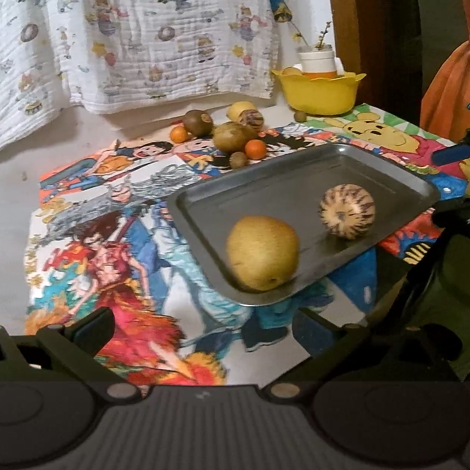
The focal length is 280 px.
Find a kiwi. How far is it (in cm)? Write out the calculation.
Pixel: (197, 122)
Edges: (182, 123), (213, 123)
Apparent span = 213 − 182 = 31 px
Actual span ≈ 5.9 cm
Distance = focal length × actual span ÷ apparent span = 280 × 5.9 ÷ 31 = 53.3 cm
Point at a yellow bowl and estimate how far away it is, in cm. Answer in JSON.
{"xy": [318, 95], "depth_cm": 49.0}
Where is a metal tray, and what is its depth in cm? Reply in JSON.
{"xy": [285, 187], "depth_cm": 33.0}
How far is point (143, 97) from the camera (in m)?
0.465
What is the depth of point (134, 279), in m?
0.253
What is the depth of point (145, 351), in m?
0.191
